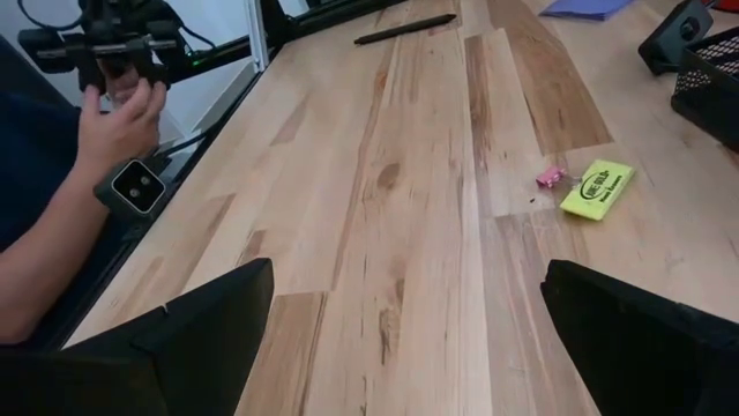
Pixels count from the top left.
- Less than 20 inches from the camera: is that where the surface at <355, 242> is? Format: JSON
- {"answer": true}
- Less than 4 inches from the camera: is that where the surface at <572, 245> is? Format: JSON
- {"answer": false}
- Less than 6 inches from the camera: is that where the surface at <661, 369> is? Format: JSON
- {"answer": true}
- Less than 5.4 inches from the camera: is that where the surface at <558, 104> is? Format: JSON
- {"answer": false}
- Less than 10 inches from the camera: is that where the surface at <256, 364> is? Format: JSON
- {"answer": true}
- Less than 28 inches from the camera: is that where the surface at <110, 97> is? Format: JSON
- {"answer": true}
